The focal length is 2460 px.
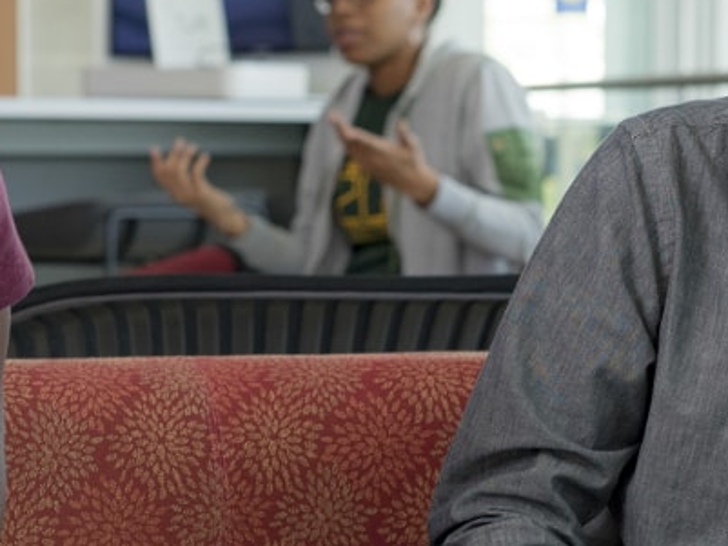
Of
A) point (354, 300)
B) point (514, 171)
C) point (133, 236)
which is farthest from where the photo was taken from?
point (133, 236)

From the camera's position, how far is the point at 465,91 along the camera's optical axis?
12.3 feet

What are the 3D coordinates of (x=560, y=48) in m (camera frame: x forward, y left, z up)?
(9.54, -0.74, 0.86)

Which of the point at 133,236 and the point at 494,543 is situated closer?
the point at 494,543

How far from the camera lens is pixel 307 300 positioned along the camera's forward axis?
7.71 ft

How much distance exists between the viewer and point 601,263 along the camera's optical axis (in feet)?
5.77

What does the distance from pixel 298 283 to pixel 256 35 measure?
113 inches

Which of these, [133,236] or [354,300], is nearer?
[354,300]

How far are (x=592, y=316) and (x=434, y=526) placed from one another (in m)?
0.19

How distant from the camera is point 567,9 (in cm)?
952

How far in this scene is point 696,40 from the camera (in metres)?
9.62

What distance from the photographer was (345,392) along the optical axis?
1.88 metres

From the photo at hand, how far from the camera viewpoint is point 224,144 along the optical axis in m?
4.85

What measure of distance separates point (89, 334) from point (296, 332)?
20cm

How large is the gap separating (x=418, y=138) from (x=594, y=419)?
205 cm

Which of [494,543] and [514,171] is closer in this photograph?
[494,543]

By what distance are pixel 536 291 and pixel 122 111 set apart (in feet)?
9.88

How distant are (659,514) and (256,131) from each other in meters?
3.14

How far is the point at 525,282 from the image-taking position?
1778mm

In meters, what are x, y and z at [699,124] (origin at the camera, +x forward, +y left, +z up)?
(1.83, -0.24, 0.11)

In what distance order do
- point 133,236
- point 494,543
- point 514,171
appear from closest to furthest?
1. point 494,543
2. point 514,171
3. point 133,236

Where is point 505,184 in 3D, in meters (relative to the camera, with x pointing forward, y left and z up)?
(3.67, -0.21, 0.13)

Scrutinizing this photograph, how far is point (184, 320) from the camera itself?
2381 mm
